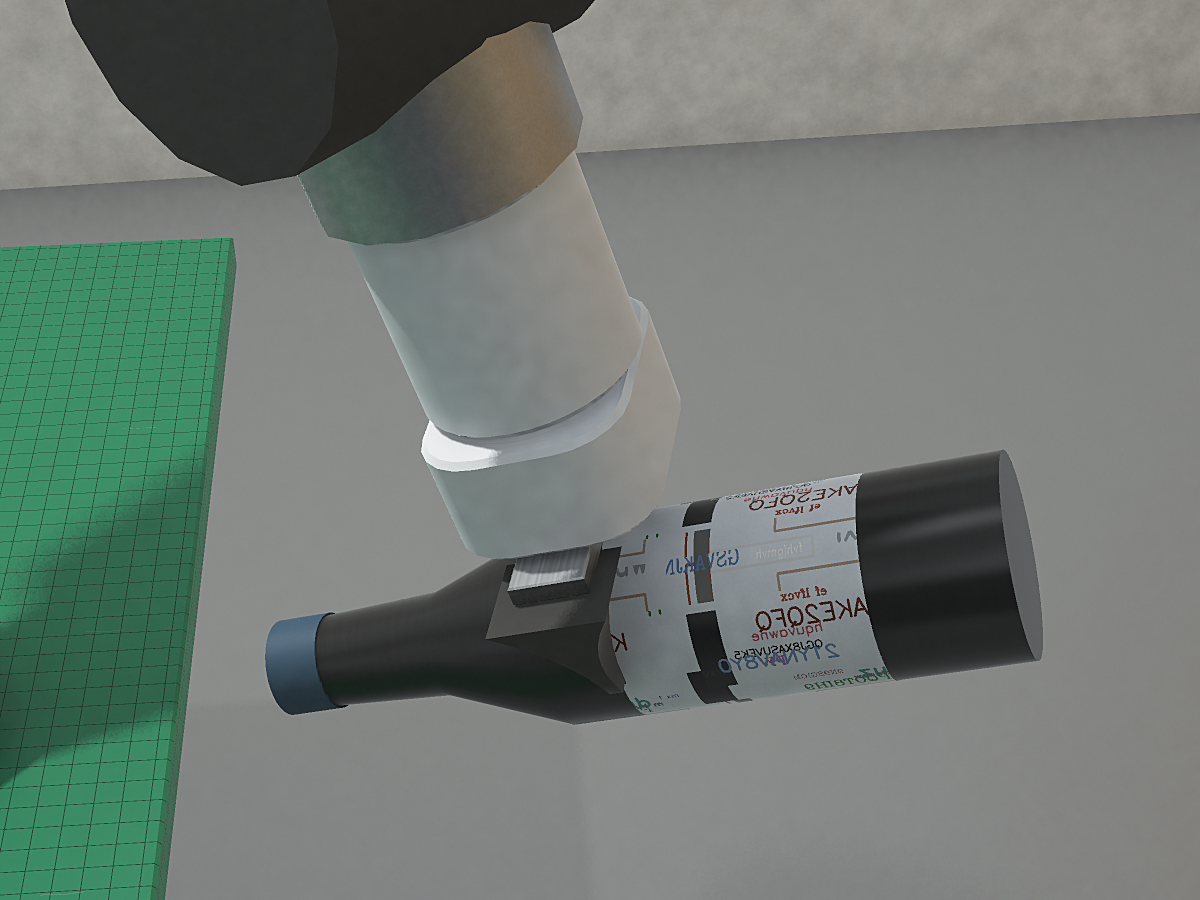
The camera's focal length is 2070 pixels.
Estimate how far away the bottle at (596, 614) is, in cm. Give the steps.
True size ≈ 23.4 cm
Endpoints: (265, 661), (1033, 553)
Apparent size = √((1033 - 265)² + (661 - 553)²) = 776 px
Distance from the camera = focal length × true size / apparent size = 2070 × 23.4 / 776 = 62.4 cm
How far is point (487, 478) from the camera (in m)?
0.545
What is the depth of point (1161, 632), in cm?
237.5
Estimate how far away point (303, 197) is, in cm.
315.5
